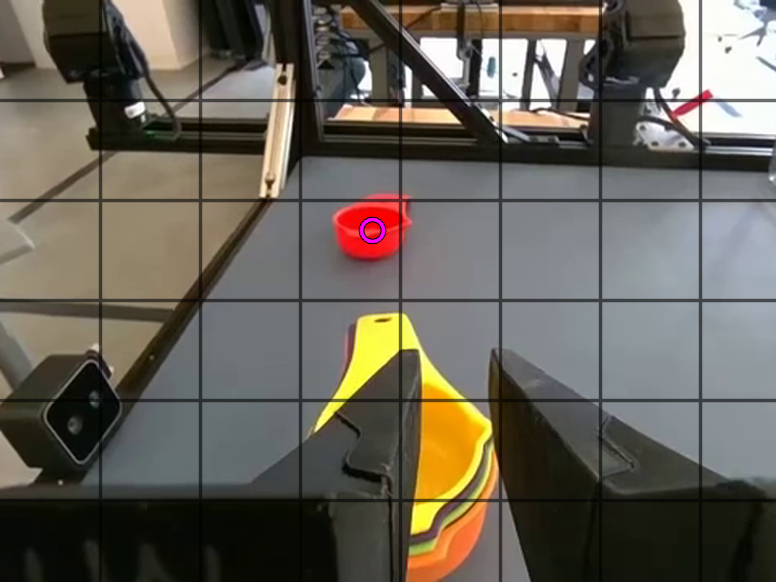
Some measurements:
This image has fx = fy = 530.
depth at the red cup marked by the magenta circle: 42.8 centimeters
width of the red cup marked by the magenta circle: 6.2 centimeters
